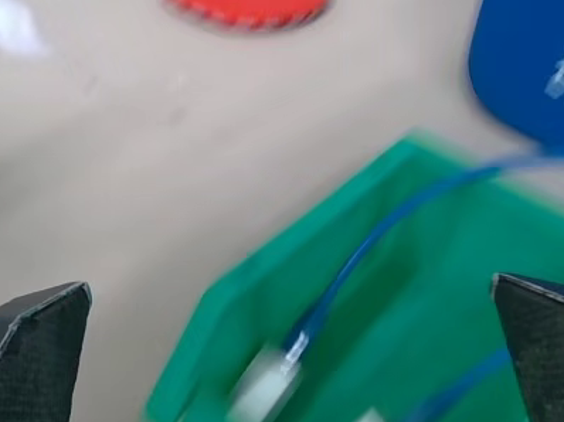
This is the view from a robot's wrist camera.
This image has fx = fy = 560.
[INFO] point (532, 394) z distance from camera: 9 centimetres.
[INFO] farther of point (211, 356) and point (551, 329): Point (211, 356).
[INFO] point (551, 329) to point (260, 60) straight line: 40 centimetres.
